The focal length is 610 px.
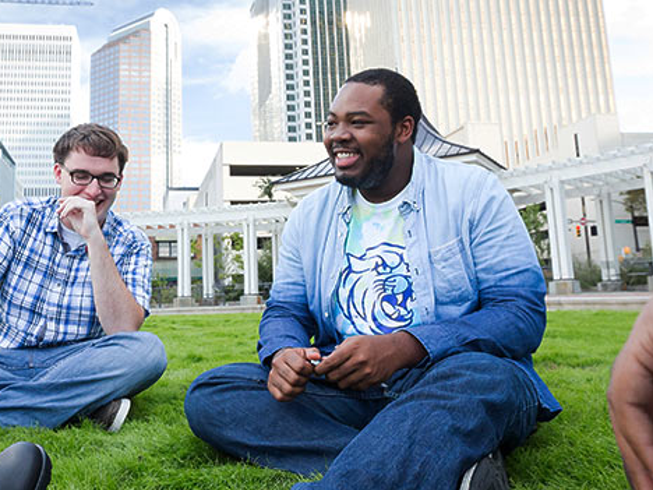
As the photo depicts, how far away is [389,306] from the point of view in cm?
261

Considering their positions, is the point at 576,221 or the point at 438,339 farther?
the point at 576,221

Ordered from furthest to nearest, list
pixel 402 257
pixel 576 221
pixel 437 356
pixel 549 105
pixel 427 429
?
1. pixel 549 105
2. pixel 576 221
3. pixel 402 257
4. pixel 437 356
5. pixel 427 429

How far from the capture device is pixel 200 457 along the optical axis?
98.7 inches

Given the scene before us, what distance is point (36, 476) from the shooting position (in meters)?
1.49

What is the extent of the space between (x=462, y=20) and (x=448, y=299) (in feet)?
249

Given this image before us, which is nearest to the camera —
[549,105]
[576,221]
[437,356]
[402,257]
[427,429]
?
[427,429]

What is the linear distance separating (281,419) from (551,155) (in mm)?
52282

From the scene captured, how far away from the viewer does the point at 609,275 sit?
80.5 feet

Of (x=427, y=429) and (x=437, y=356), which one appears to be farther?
(x=437, y=356)

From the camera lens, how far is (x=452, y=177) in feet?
9.01

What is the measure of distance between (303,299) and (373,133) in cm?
80

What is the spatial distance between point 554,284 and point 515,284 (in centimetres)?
2133

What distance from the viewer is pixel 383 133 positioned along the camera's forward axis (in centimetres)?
282

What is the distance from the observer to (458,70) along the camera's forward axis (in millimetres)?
71140

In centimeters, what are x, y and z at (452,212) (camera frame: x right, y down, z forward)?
(50, -14, 264)

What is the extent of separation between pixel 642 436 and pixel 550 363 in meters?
4.67

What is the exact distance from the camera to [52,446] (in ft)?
8.57

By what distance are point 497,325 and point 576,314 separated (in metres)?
10.2

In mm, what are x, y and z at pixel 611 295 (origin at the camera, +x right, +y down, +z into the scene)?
(8178, 1407, 19611)

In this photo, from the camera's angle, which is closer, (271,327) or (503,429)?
(503,429)

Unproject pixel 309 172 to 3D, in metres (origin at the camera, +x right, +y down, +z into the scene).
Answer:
(-1.01, -3.67, 30.75)

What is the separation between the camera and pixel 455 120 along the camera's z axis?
71076mm
